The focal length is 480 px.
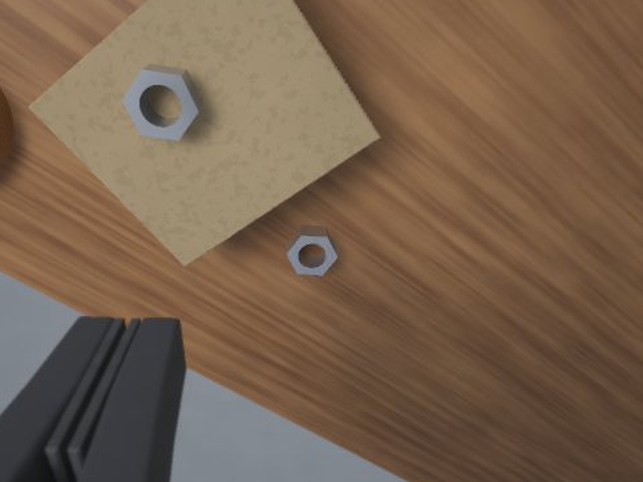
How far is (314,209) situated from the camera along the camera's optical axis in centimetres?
27.6

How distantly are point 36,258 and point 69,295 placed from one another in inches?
1.22

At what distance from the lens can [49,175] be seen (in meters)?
0.254

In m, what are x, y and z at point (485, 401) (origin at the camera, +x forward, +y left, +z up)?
(0.363, -0.120, -0.119)

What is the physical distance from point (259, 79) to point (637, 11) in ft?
0.605

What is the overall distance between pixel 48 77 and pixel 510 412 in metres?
0.375

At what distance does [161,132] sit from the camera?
0.617ft

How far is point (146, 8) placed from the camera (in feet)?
0.585

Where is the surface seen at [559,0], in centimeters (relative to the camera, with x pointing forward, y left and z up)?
(23.2, -11.1, 11.2)

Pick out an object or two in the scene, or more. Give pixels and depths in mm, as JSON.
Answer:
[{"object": "nut", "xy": [144, 109], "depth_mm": 188}, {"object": "box", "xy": [243, 90], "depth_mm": 196}]

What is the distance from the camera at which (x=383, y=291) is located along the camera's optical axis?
308mm

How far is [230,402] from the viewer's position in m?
1.530

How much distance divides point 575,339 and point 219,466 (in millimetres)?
1623

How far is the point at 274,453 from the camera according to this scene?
1663mm

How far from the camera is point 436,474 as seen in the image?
403 millimetres

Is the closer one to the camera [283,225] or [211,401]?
[283,225]

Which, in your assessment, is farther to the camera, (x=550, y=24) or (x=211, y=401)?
(x=211, y=401)
